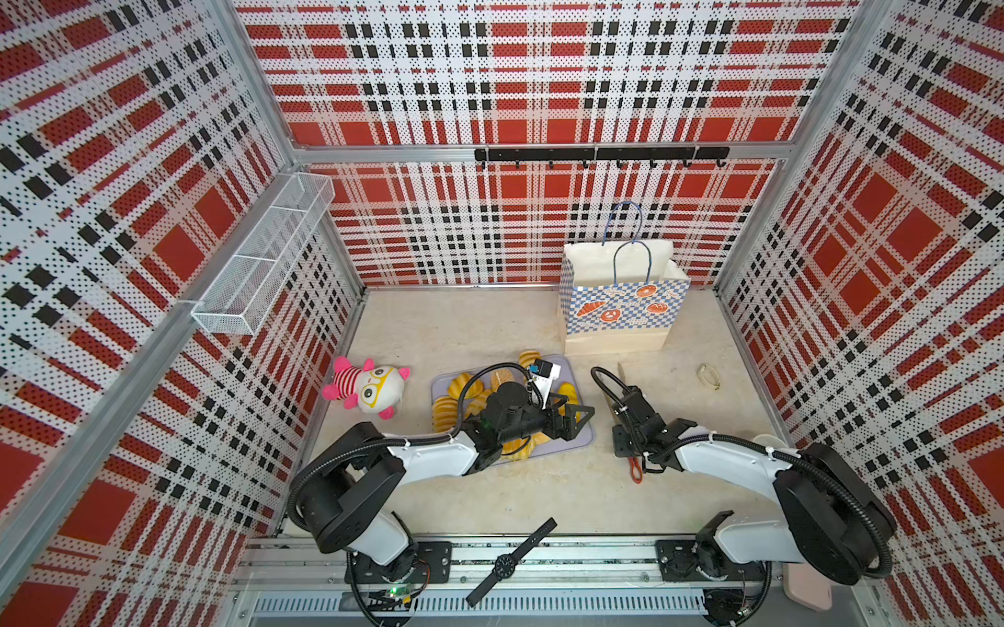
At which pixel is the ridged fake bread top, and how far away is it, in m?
(528, 358), 1.008 m
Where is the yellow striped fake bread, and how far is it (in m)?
(568, 389), 0.951 m
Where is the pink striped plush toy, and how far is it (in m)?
(371, 387), 0.918 m
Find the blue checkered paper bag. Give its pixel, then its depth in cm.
(620, 291), 88.8 cm
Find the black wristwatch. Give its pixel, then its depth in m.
(505, 565), 0.742 m
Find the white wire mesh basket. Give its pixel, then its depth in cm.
(238, 301), 69.2 cm
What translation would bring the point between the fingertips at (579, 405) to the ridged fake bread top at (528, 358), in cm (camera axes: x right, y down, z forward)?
-10.6, -8.1, 20.1
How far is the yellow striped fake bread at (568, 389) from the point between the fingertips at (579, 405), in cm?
14.4
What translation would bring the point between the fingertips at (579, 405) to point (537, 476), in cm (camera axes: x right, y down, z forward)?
-8.6, 17.0, 5.1
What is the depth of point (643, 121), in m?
0.874
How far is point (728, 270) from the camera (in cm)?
119.2
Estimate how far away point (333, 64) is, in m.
0.784
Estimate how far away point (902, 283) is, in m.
0.678
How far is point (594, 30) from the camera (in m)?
0.740
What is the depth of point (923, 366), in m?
0.642
